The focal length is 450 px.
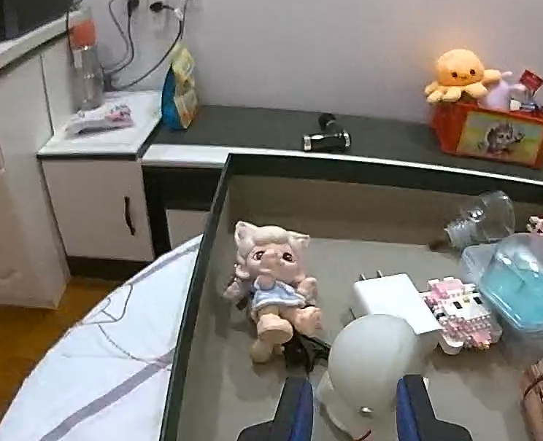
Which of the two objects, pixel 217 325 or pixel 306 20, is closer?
pixel 217 325

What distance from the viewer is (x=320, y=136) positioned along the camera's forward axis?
1.140 m

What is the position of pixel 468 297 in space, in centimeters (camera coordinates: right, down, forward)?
(12.4, 4.7, 26.1)

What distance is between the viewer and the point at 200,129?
1249 mm

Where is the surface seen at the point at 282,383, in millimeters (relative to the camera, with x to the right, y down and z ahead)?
(4, 90, 239)

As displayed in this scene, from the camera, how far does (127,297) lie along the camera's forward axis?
296 millimetres

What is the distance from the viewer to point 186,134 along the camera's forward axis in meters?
1.216

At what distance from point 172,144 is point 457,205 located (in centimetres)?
94.3

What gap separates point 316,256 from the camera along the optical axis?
0.328m

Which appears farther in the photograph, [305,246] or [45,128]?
[45,128]

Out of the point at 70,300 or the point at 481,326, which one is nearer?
the point at 481,326

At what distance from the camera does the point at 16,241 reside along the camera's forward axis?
1076 millimetres

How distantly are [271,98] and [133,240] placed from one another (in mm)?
596

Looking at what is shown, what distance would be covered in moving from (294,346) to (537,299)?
155 millimetres

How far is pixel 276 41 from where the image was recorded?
1.277 m

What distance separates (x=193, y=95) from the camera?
1.269 metres

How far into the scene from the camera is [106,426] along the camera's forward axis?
215 millimetres

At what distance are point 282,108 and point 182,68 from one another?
358 millimetres

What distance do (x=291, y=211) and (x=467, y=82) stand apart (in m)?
0.982

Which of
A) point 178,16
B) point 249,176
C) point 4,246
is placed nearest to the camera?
point 249,176

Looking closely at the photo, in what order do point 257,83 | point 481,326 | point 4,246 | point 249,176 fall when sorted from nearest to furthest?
point 481,326 < point 249,176 < point 4,246 < point 257,83

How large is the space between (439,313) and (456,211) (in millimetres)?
124

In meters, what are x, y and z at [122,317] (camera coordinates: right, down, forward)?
(-0.099, 0.061, 0.280)
